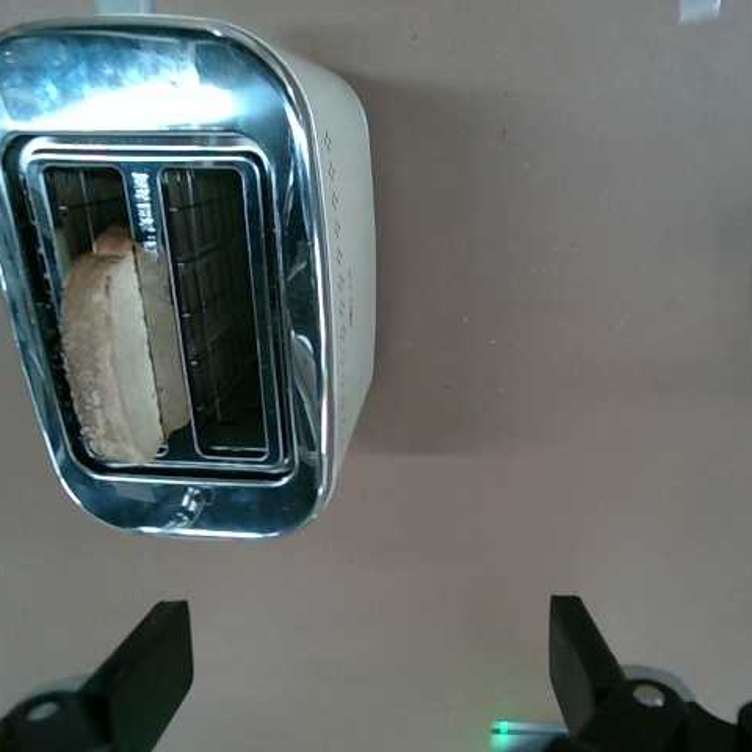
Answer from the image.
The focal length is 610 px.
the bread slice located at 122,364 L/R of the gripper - Left
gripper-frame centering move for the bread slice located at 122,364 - Left 11.1 centimetres, then up 6.2 centimetres
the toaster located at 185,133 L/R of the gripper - Left
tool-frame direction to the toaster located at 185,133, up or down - Up
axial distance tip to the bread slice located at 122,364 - 9.5 centimetres
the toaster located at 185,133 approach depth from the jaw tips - 9.4 centimetres
